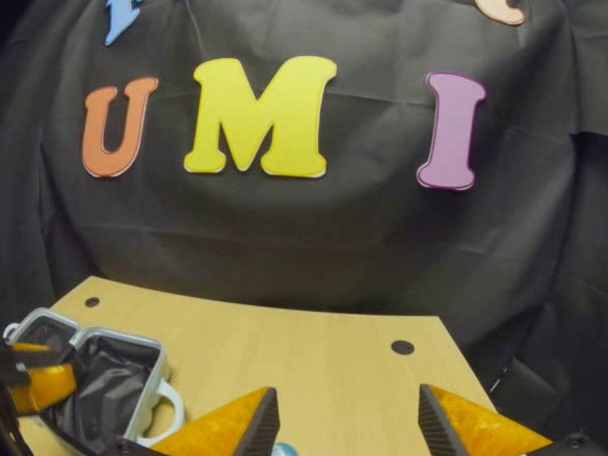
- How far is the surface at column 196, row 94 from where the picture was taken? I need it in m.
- 0.702 m
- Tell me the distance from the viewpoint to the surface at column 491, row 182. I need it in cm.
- 69.0 cm
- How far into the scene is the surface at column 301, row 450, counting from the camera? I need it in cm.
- 37.3 cm
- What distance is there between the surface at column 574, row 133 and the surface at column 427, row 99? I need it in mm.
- 486 mm
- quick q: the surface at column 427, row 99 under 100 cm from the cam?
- yes
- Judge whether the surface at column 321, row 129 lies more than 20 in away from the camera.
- yes
